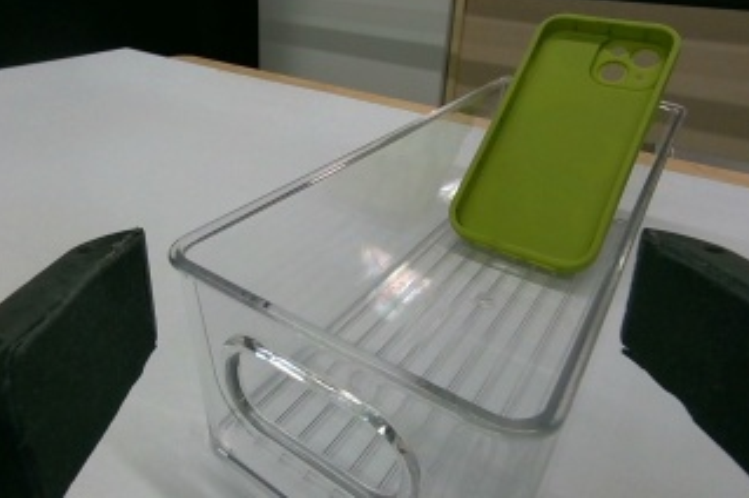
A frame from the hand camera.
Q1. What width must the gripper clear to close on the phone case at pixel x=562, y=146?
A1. About 75 mm across.

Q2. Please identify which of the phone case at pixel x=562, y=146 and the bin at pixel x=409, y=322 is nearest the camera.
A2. That's the bin.

